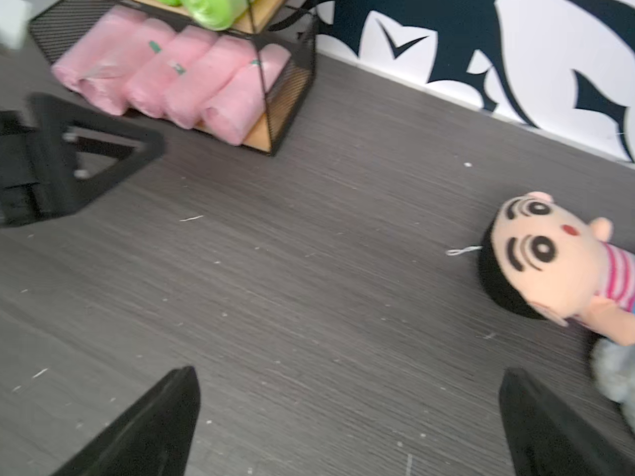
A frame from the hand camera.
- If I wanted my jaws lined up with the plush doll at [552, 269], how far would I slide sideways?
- Right 0.168 m
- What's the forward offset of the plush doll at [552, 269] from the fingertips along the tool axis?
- 0.171 m
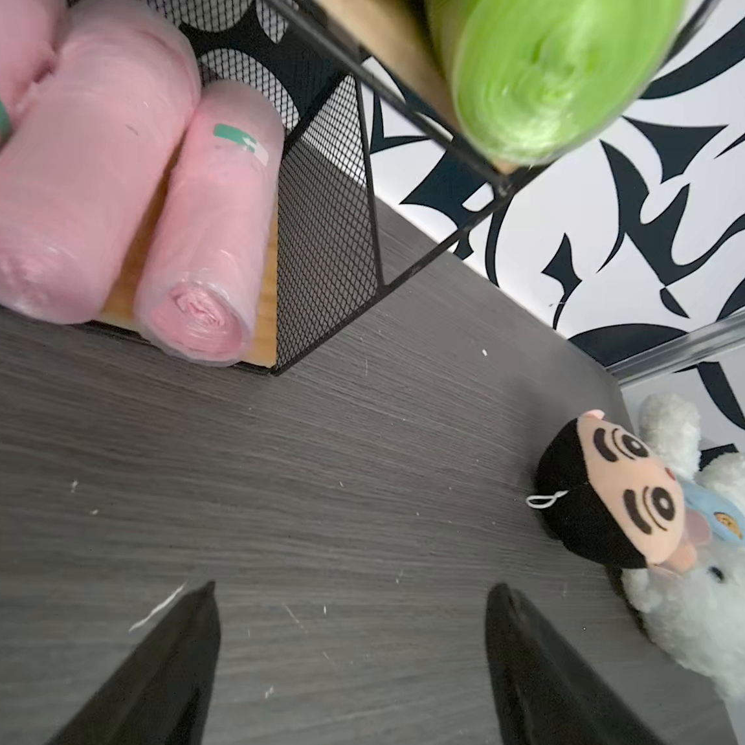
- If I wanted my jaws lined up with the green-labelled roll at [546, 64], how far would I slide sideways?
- Right 0.039 m
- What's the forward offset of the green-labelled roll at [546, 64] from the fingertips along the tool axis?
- 0.039 m
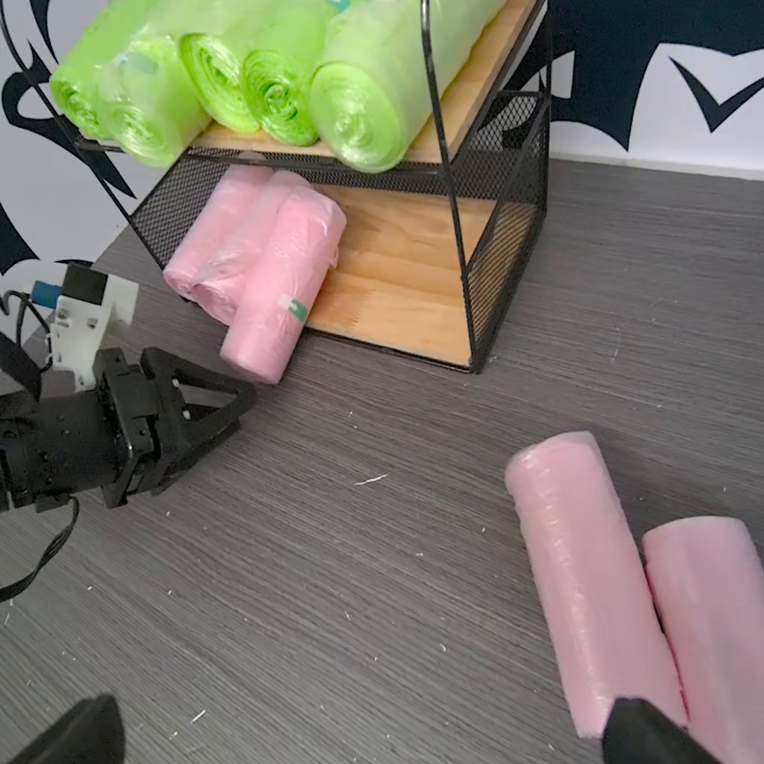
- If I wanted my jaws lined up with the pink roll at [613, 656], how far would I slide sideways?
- Right 0.109 m
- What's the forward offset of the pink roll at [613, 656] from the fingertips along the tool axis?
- 0.106 m
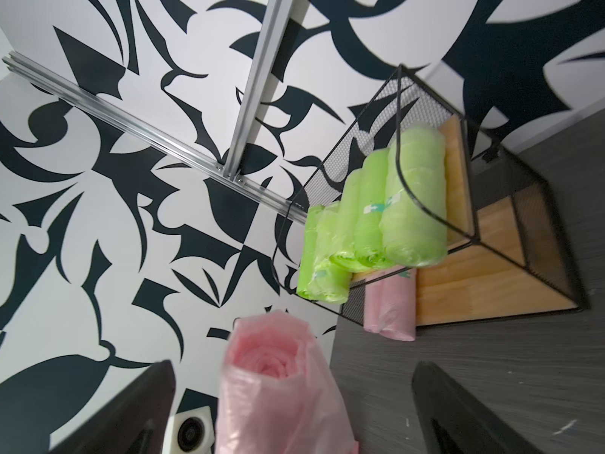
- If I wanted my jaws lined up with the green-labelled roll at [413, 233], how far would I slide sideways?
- Right 0.096 m
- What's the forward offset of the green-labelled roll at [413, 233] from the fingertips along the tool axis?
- 0.127 m
